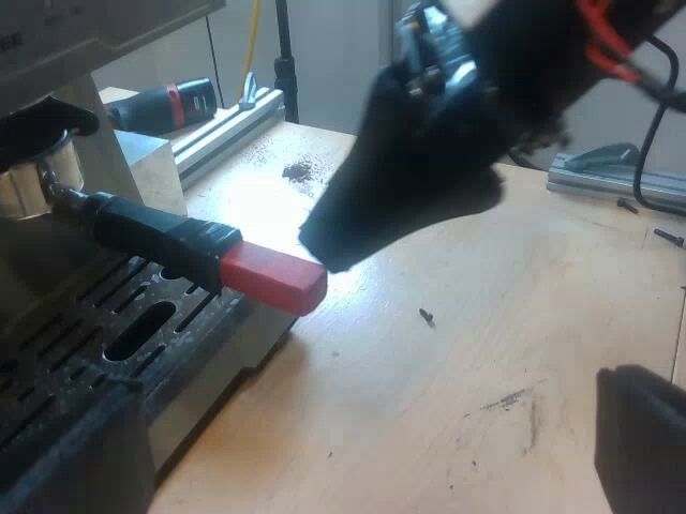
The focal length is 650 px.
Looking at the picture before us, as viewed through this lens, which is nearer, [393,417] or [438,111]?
[438,111]

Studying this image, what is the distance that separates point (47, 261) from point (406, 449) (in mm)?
256

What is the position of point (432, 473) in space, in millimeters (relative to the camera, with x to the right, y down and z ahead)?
(47, 117, 381)

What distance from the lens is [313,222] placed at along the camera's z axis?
23.5cm

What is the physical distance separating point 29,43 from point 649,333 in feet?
1.387

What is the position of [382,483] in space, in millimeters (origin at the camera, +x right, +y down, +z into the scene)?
(18, 121, 376)

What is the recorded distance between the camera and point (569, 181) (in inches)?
24.80

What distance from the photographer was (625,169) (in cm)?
62.8

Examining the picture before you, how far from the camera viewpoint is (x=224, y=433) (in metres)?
0.407

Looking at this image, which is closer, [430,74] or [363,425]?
[430,74]

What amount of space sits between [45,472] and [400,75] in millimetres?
164

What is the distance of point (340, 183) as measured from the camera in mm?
225

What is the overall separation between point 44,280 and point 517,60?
341 millimetres

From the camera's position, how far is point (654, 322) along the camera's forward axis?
47.9 centimetres

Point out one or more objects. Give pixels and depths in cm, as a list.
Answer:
- wooden table [450,407]: 42.0 cm
- small screw [427,316]: 49.0 cm
- metal holder [43,177]: 32.1 cm
- aluminium rail [230,123]: 70.9 cm

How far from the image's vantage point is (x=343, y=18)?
1164mm

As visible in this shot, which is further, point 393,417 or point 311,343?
point 311,343

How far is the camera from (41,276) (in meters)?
0.418
